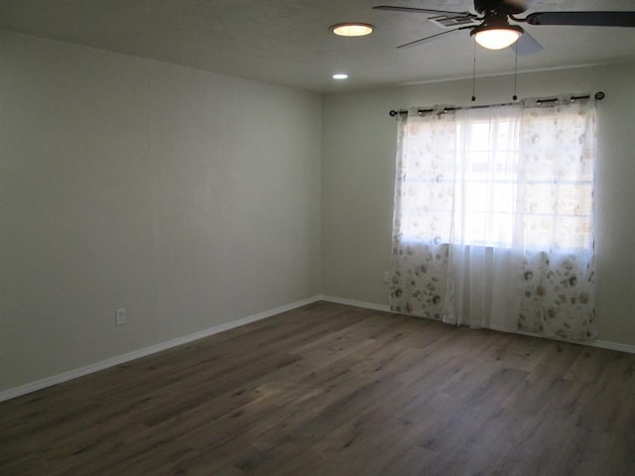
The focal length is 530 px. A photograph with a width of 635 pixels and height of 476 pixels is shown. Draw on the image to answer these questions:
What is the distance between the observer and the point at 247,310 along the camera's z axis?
17.5 feet

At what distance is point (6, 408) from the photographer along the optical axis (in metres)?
3.37

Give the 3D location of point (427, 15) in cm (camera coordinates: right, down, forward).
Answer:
(62, -126, 296)

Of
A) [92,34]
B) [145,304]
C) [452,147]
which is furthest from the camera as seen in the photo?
[452,147]

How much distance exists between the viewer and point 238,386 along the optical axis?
12.3 ft

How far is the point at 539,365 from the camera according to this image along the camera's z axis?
420cm

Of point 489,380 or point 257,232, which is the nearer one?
point 489,380

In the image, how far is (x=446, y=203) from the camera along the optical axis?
208 inches

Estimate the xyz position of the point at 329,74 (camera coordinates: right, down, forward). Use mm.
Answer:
(114, -1506, 4844)

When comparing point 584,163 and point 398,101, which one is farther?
point 398,101

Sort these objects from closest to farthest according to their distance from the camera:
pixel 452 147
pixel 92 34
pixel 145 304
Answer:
pixel 92 34
pixel 145 304
pixel 452 147

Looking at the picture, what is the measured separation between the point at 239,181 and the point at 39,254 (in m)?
2.01

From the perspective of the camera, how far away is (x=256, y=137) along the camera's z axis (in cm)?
527

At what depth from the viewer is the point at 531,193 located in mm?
4785

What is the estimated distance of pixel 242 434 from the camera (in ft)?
10.0

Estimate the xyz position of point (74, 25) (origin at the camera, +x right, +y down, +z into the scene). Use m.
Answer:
(-1.50, -1.32, 3.24)

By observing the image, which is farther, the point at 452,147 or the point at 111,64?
the point at 452,147

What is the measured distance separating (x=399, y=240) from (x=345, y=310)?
1.00 meters

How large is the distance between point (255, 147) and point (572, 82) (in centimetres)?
297

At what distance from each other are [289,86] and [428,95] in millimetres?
1446

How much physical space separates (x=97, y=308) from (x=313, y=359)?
173cm

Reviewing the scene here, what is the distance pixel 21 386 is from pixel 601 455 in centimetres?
363

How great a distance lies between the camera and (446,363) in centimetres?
423
